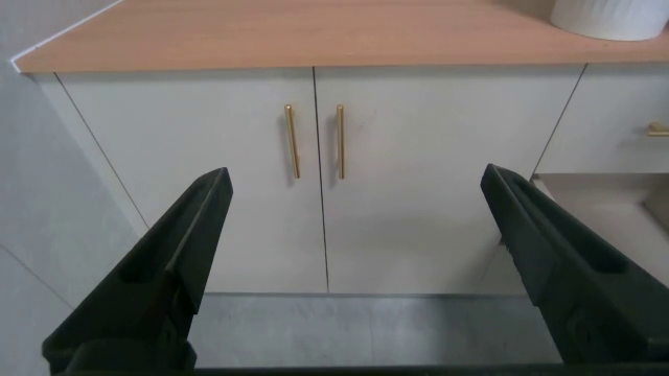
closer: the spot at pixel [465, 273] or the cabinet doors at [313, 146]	The cabinet doors at [313, 146]
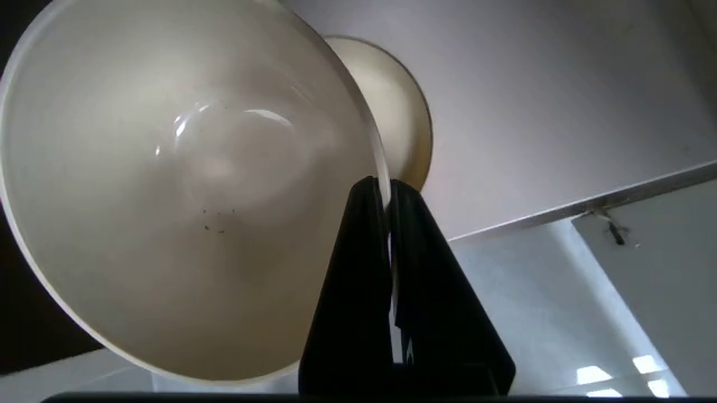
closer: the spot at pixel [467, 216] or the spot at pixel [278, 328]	The spot at pixel [278, 328]
